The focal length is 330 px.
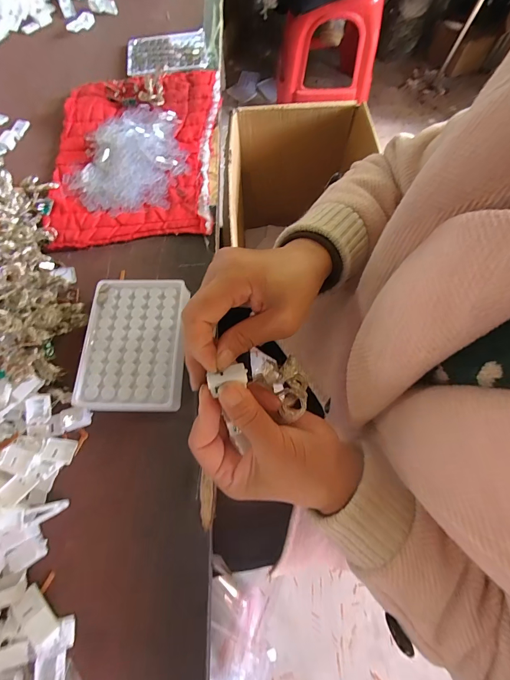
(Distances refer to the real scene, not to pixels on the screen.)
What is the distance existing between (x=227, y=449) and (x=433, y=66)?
2.01m

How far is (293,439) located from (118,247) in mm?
311

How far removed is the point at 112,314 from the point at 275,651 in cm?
96.6

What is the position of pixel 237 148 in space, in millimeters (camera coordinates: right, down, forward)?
(-42, -439, 712)

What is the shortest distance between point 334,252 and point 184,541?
0.919 feet

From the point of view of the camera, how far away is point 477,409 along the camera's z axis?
0.651 ft

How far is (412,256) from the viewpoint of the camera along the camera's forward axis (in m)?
0.23

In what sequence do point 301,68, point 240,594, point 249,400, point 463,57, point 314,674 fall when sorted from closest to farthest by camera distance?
point 249,400, point 240,594, point 314,674, point 301,68, point 463,57

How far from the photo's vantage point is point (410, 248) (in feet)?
0.77

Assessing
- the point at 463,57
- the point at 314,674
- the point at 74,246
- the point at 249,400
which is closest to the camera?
the point at 249,400

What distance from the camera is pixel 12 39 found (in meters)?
0.53

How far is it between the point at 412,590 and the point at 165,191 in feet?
1.50

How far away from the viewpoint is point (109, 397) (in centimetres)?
31.1

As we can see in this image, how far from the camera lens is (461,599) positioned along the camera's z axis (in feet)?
0.82

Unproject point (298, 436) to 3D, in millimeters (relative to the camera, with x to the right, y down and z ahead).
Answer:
(29, 64, 239)

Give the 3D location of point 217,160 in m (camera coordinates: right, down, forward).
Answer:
(-0.054, -0.251, 0.435)

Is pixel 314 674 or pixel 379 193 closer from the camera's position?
pixel 379 193

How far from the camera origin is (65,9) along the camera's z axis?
55.0 centimetres

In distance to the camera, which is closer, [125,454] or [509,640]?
[509,640]

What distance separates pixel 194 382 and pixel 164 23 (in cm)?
71.0

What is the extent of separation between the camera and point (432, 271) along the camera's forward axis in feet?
0.67

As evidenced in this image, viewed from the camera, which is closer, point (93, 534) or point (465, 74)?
point (93, 534)

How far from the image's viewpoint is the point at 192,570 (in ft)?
0.99
